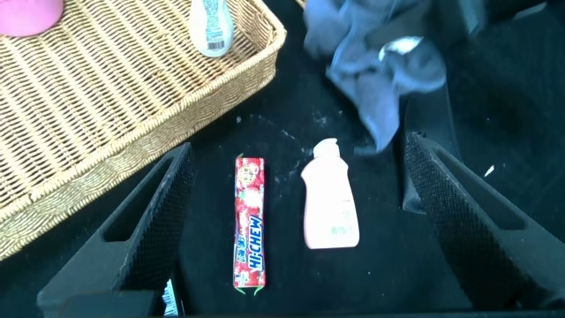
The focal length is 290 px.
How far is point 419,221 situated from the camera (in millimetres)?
324

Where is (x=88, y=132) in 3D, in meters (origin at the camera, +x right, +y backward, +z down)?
(-0.196, -0.294, -0.027)

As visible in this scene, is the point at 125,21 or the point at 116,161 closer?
the point at 116,161

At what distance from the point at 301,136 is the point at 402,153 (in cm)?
12.4

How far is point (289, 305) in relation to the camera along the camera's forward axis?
27.6cm

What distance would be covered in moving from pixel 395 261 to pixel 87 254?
1.000 feet

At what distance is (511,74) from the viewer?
16.35 inches

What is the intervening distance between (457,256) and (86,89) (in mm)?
360

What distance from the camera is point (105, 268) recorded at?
2.62 inches

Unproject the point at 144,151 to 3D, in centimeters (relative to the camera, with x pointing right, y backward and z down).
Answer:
(-12.7, -27.2, -0.6)

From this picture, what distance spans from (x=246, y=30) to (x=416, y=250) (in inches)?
12.68

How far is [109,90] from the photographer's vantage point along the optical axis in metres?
0.31

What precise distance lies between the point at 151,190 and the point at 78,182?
0.619ft

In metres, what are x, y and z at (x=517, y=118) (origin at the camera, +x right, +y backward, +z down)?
(0.334, -0.391, -0.054)

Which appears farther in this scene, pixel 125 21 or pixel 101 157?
pixel 125 21

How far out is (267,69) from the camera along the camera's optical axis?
31.6 cm

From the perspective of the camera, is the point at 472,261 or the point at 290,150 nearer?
the point at 472,261

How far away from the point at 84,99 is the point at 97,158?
4.63 inches

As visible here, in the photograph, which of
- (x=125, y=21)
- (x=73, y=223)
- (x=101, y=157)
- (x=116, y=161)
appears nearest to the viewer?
(x=101, y=157)

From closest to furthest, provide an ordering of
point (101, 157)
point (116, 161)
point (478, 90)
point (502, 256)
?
point (502, 256) → point (101, 157) → point (116, 161) → point (478, 90)

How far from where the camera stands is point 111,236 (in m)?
0.08

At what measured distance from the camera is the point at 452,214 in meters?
0.09

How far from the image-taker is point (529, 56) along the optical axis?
1.417 feet
